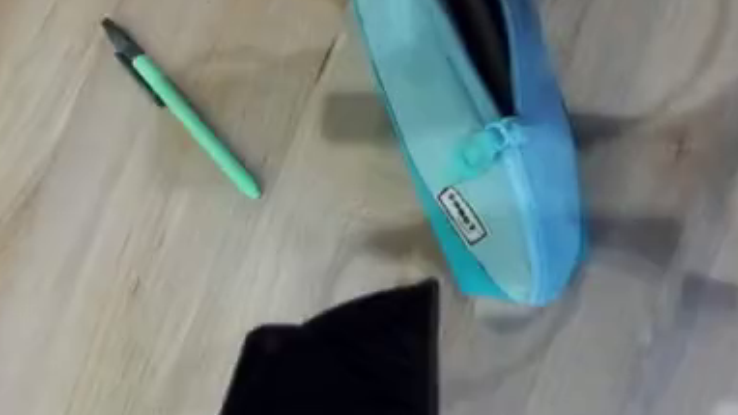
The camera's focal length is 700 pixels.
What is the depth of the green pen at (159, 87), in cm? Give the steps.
Real size ≈ 14.6 cm
Endpoints: (102, 23), (257, 197)
Apparent size = √((257 − 102)² + (197 − 23)²) = 233 px
Depth = focal length × real size / apparent size = 700 × 14.6 / 233 = 43.9 cm
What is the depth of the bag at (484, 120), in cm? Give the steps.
Real size ≈ 8.2 cm
Endpoints: (400, 143), (562, 99)
Apparent size = √((562 − 400)² + (143 − 99)²) = 168 px
Depth = focal length × real size / apparent size = 700 × 8.2 / 168 = 34.2 cm
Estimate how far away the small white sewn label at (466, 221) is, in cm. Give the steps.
Real size ≈ 3.1 cm
Endpoints: (442, 190), (480, 239)
Apparent size = √((480 − 442)² + (239 − 190)²) = 62 px
Depth = focal length × real size / apparent size = 700 × 3.1 / 62 = 35.0 cm
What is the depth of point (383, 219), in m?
0.407
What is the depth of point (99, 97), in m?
0.430
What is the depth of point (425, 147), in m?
0.344
